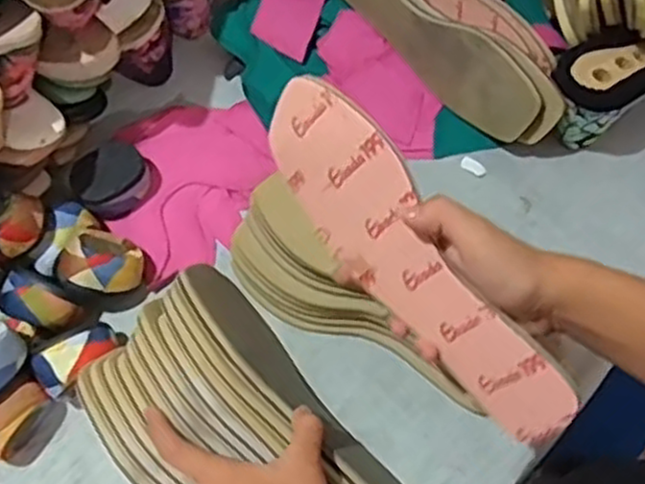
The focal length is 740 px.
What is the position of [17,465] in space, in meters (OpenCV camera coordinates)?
(-0.233, 0.171, 0.581)

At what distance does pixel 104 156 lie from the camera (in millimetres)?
632

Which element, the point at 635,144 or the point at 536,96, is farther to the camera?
the point at 635,144

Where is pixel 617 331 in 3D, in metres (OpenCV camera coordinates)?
(0.153, 0.047, 0.379)

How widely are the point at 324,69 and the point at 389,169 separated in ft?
0.94

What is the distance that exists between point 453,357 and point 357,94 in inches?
12.22

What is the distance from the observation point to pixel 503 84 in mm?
587

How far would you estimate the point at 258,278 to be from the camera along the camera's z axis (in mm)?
581

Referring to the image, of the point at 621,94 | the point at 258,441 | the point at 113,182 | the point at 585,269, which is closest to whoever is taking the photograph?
the point at 585,269

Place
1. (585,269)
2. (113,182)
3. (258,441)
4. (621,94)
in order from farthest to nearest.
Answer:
(113,182) → (621,94) → (258,441) → (585,269)

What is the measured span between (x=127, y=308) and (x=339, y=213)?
0.25 metres

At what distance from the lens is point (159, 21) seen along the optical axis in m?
0.63

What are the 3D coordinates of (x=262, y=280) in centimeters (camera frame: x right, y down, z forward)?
(-4.6, 3.0, 58.0)

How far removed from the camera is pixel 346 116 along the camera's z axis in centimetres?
40.9

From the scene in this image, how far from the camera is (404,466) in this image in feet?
1.79

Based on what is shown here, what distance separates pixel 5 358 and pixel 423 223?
327 millimetres

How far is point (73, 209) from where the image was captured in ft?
1.99

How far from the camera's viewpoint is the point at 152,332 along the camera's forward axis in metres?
0.53

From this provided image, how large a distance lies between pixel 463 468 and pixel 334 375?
0.390 feet

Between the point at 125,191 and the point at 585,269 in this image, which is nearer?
the point at 585,269

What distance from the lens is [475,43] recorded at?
1.918 ft

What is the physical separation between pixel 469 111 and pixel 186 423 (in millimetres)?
345
